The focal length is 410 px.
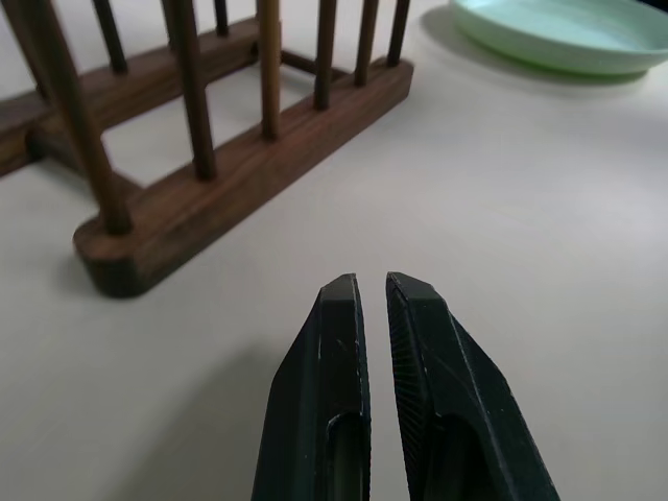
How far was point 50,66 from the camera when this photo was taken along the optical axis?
9.4cm

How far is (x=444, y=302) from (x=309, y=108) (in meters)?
0.147

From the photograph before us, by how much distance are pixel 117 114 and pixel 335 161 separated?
0.114 meters

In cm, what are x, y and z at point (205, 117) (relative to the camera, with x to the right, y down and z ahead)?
(-4.2, -4.4, 13.6)

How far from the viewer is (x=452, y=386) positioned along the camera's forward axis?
0.063 metres

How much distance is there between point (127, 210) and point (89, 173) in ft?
0.080

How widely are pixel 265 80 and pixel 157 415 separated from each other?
120 millimetres

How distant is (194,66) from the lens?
122mm

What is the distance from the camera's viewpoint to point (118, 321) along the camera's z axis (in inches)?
5.17

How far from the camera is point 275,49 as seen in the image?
0.147 m

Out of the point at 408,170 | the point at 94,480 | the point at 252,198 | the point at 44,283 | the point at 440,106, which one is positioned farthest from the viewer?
the point at 440,106

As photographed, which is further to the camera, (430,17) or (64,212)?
(430,17)

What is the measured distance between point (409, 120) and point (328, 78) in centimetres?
6.9

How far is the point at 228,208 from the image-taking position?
6.23 inches

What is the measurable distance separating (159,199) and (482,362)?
12.0 cm

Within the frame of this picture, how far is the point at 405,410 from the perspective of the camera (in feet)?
0.243

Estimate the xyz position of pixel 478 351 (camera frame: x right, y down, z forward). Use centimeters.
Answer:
(2.5, 1.7, 7.0)

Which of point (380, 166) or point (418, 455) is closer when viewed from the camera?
point (418, 455)

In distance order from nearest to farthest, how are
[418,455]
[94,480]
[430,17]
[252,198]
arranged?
[418,455] < [94,480] < [252,198] < [430,17]

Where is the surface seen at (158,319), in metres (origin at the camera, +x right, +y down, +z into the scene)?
(-0.057, 0.022, 0.133)

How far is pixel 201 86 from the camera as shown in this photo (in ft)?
0.420

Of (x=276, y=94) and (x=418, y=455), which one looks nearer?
(x=418, y=455)

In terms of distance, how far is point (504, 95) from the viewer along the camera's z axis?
10.68 inches
